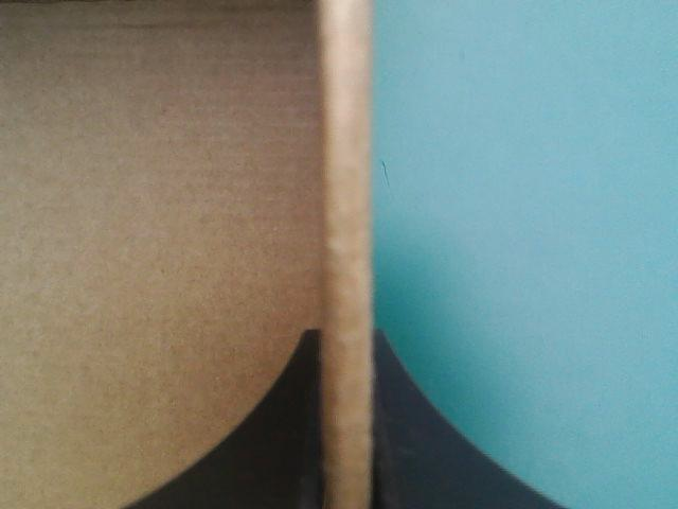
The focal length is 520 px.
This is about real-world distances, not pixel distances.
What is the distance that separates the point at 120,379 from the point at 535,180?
0.263 metres

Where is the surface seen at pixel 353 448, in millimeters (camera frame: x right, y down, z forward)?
(2, 32, 78)

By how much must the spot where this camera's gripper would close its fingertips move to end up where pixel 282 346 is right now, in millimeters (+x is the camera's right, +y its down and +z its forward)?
(-17, 0, 24)

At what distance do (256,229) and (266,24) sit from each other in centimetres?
5.4

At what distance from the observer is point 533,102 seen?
1.091 feet

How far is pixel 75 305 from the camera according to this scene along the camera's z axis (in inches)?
5.71

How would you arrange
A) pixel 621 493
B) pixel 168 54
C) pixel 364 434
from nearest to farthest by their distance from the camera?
pixel 364 434
pixel 168 54
pixel 621 493

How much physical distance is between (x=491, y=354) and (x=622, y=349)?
2.77 inches

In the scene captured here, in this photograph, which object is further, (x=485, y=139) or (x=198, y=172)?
(x=485, y=139)

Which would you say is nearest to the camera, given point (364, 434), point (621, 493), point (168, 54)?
point (364, 434)

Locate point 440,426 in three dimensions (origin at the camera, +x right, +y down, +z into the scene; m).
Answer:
(0.016, 0.030, 0.080)

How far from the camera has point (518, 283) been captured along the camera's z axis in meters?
0.312

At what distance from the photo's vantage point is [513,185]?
324mm

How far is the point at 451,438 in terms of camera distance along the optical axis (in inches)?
3.04

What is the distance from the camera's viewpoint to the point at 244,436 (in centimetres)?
7.6

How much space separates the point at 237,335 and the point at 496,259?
212 mm

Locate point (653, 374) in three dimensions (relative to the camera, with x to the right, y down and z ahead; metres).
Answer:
(0.172, 0.079, 0.288)

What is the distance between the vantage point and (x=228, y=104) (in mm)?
140

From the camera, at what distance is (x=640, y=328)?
294mm

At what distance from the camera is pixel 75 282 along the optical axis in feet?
0.473

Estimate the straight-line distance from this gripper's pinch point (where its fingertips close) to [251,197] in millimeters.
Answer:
52

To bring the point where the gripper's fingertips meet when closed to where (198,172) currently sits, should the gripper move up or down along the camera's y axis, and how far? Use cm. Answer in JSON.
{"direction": "up", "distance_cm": 4.8}

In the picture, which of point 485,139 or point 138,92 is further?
point 485,139

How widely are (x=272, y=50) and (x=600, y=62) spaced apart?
0.269 metres

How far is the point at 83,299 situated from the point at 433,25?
11.63 inches

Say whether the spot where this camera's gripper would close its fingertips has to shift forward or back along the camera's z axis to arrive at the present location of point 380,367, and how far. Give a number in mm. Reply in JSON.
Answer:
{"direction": "back", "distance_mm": 23}

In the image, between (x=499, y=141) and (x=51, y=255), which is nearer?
(x=51, y=255)
